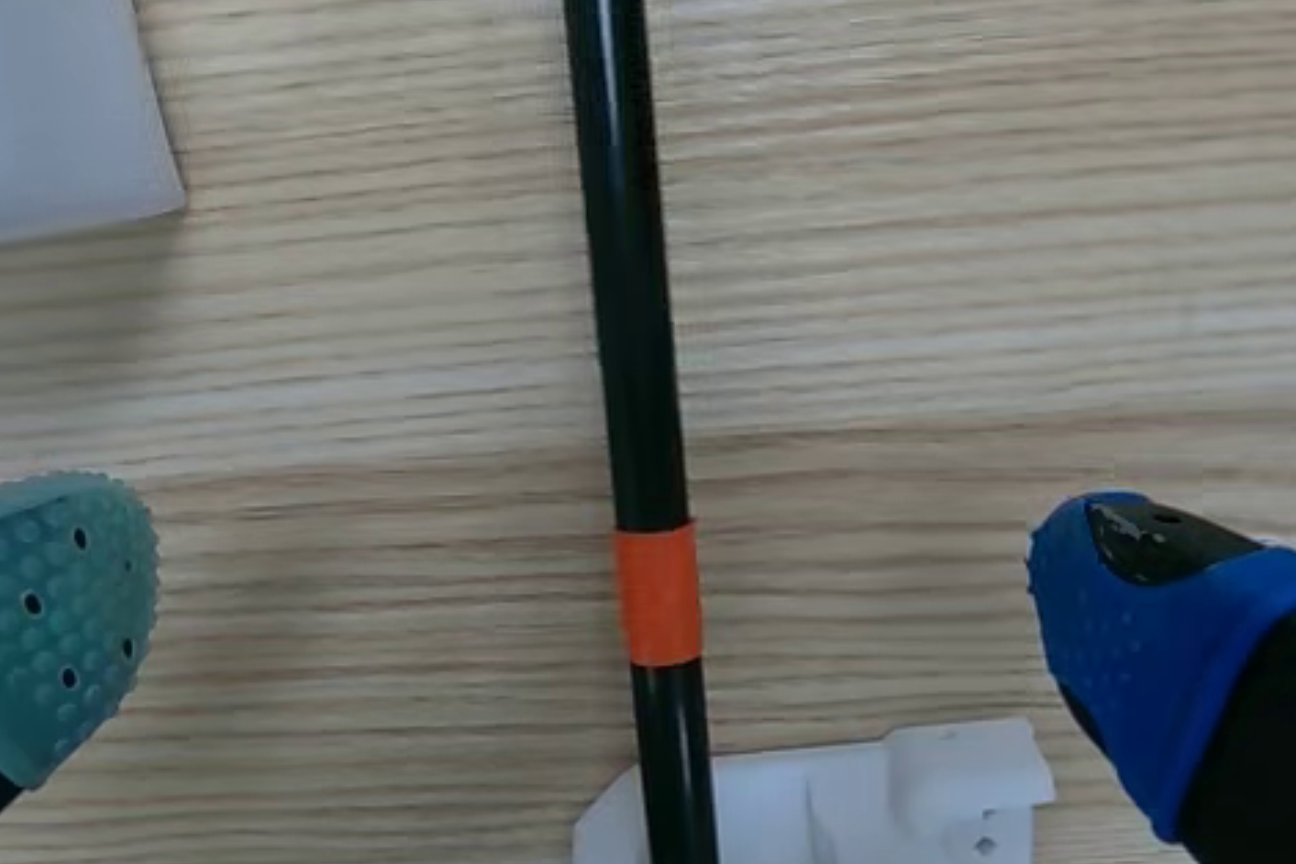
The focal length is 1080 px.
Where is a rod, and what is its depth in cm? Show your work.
Location: (625, 254)
Edges: (611, 472), (682, 465)
Size in the image = sqrt((682 - 611)^2 + (472 - 465)^2) = 71 px
True size ≈ 1.1 cm
Distance = focal length * true size / size in the image = 1080 * 1.1 / 71 = 16.7 cm
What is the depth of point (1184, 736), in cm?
8.9
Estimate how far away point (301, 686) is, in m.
0.200
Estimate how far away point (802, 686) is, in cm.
20.2
